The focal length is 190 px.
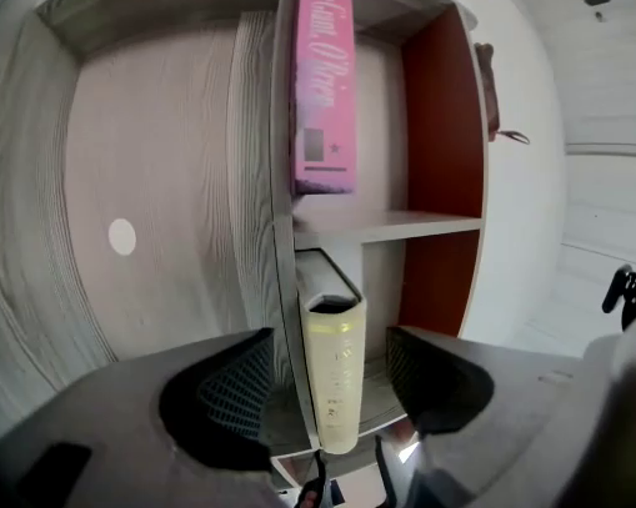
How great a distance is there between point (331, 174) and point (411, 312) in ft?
1.01

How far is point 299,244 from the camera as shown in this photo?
0.12m

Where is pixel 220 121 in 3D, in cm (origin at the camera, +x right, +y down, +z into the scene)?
(-12.1, -15.6, 18.5)

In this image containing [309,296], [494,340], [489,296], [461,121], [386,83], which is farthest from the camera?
[494,340]

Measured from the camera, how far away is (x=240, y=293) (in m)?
0.25

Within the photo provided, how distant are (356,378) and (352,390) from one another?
0.51 inches

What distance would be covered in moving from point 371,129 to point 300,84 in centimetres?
21.5

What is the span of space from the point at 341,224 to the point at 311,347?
0.10 metres

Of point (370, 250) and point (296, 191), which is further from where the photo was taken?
point (370, 250)

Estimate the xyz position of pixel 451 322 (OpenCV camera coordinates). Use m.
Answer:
(0.183, 0.099, 0.219)

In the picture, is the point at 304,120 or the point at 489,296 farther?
the point at 489,296

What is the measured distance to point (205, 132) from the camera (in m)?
0.18

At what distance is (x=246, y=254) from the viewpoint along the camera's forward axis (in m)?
0.24

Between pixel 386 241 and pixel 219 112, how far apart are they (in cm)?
29.9

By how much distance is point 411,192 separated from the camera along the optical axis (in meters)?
0.27

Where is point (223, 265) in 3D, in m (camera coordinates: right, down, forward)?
(-0.124, 0.016, 0.236)

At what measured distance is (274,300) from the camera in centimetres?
26.0

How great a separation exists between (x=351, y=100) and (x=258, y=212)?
176 mm

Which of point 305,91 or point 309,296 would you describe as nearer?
point 305,91

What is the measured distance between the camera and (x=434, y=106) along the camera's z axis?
18.6 centimetres

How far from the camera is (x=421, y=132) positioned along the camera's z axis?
22.1 cm

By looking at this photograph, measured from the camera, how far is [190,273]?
9.03 inches

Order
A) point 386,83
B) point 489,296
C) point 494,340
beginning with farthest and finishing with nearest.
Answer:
point 494,340
point 489,296
point 386,83
